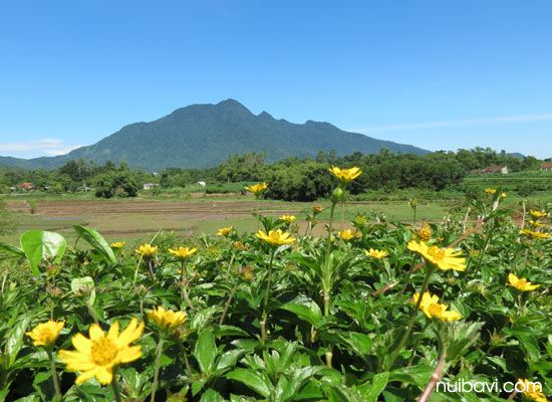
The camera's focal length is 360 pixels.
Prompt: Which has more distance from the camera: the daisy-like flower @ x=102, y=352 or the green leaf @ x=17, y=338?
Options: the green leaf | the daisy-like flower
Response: the green leaf

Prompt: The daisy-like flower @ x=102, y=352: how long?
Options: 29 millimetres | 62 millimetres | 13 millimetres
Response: 29 millimetres

